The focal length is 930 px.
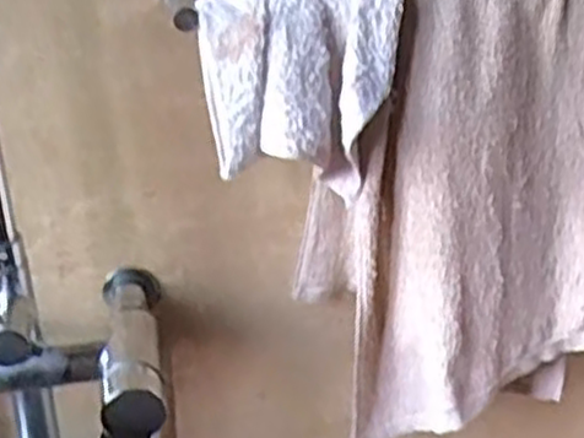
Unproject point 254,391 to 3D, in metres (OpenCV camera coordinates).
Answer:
(-0.033, 0.152, 0.823)

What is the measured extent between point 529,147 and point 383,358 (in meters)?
0.21

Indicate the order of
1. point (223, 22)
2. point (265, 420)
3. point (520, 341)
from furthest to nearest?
1. point (265, 420)
2. point (520, 341)
3. point (223, 22)

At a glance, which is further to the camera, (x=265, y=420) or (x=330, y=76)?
(x=265, y=420)

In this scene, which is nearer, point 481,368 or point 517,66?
point 517,66

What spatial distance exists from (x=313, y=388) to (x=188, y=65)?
320 mm

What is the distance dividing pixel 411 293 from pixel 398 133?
135mm

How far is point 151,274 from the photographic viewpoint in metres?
0.75

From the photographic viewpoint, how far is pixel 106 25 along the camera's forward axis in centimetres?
64.9

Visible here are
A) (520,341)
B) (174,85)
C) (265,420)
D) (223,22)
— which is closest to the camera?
(223,22)

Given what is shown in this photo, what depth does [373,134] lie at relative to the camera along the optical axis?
0.65 m

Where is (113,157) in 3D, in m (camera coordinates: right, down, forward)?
(-0.135, -0.047, 0.702)

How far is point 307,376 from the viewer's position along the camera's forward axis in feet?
2.69

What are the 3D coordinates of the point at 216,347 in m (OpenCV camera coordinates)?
(-0.064, 0.109, 0.793)

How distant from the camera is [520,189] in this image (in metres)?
0.69

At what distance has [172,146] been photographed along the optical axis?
702 millimetres

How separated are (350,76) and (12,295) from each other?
0.27m

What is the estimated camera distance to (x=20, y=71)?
65.8cm

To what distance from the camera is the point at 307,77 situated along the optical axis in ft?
2.00

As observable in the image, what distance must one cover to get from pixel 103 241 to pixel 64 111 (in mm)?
112

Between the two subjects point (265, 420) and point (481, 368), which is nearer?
point (481, 368)

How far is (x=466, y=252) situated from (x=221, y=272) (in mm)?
202

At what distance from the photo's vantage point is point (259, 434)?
84.5 cm
